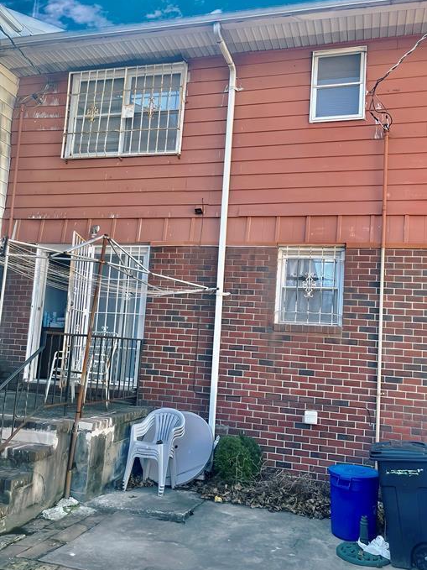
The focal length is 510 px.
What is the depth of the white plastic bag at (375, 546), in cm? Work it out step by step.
Edge pixels: (356, 542), (390, 553)
Physical span: about 29.7 cm
Span in pixels = sqrt((390 - 356)^2 + (553 - 542)^2) = 36 px
Depth = focal length * physical span / span in pixels = 510 * 29.7 / 36 = 420.8 cm
